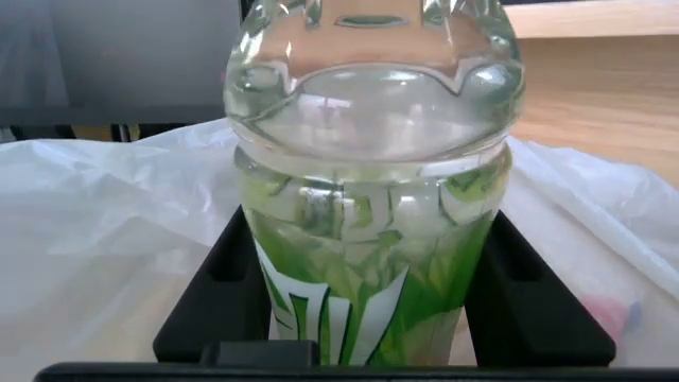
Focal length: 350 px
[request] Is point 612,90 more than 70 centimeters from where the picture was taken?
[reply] no
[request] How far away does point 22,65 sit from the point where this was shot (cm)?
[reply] 31.3
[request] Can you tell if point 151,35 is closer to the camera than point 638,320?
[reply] no
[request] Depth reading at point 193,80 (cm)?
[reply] 29.4
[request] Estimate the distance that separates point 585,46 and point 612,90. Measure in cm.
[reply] 4.6
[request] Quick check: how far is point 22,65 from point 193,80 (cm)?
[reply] 16.6
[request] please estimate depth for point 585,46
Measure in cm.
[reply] 28.2
